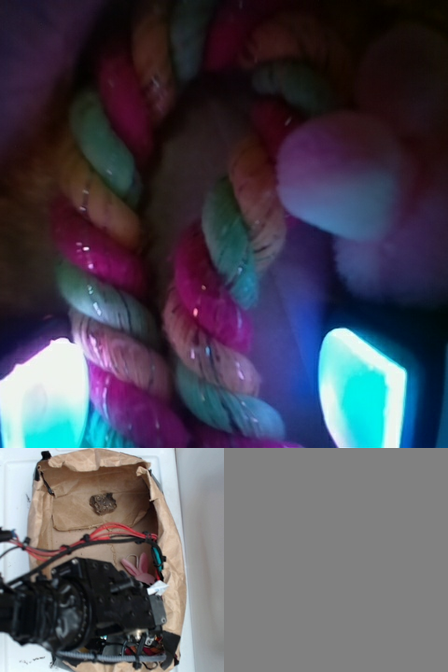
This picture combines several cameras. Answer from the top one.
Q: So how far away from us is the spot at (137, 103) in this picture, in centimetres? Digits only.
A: 7.3
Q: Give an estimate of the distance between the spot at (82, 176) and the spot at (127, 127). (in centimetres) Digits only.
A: 1.7
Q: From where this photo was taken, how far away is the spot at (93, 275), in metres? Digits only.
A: 0.075
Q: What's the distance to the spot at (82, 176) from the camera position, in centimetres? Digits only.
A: 7.4
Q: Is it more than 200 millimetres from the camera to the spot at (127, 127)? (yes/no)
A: No
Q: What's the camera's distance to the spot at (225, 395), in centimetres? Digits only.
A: 7.4
